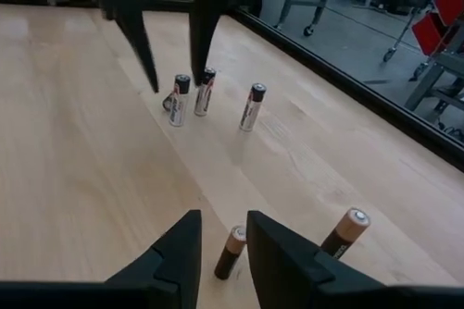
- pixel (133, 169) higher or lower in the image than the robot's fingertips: Higher
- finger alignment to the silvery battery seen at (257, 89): Right: 4.4 centimetres and up: 2.7 centimetres
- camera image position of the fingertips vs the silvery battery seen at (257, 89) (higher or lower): Lower
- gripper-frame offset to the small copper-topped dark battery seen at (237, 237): Right: 1.0 centimetres, down: 3.1 centimetres and forward: 3.7 centimetres
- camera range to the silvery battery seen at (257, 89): 27.8 centimetres
